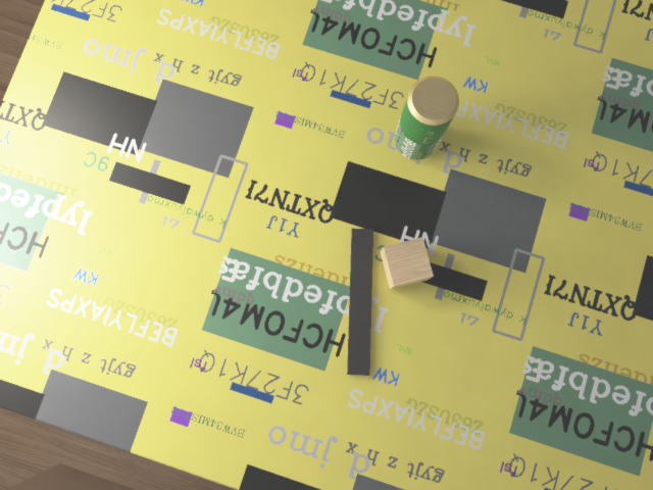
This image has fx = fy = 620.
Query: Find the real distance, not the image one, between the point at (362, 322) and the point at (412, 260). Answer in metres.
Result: 0.095 metres
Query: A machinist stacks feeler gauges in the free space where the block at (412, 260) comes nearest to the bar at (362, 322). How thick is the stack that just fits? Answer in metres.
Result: 0.009 metres
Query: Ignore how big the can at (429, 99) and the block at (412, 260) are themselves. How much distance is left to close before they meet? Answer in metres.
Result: 0.102 metres
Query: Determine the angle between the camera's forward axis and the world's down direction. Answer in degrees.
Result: 8°
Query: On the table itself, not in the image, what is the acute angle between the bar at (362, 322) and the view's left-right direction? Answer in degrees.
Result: 88°
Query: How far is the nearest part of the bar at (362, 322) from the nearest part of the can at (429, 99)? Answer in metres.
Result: 0.098 metres
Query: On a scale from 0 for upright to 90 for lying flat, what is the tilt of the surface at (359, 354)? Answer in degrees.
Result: 90°
